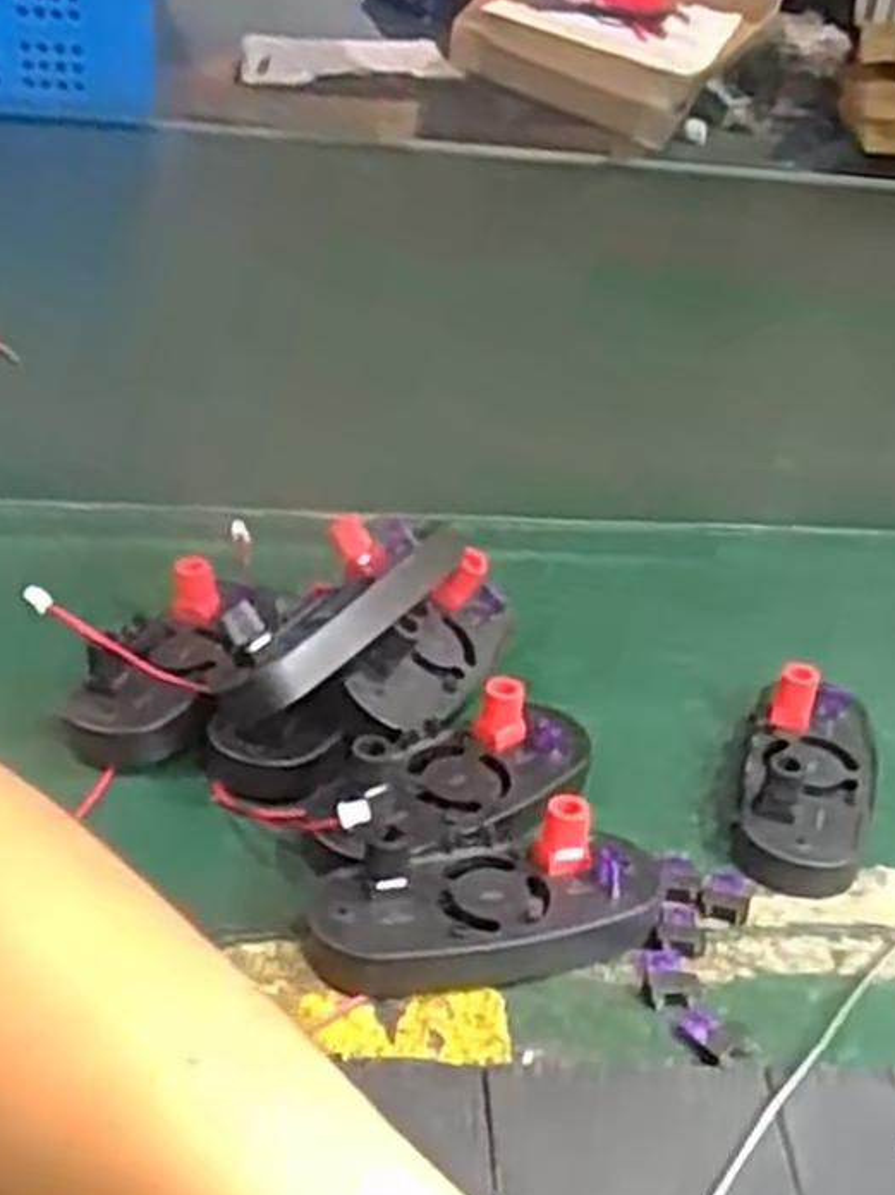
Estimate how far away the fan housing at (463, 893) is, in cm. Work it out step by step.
Edge pixels: (318, 974), (652, 856)
Real size ~ 11.2 cm
Size in the image = sqrt((652 - 318)**2 + (974 - 856)**2) = 354 px
Focal length ~ 1330 px
Distance from the camera = focal length * real size / size in the image = 1330 * 11.2 / 354 = 42.1 cm
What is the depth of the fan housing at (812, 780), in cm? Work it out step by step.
Edge pixels: (812, 664), (770, 891)
Real size ~ 8.5 cm
Size in the image = sqrt((812 - 770)**2 + (891 - 664)**2) = 231 px
Distance from the camera = focal length * real size / size in the image = 1330 * 8.5 / 231 = 48.9 cm
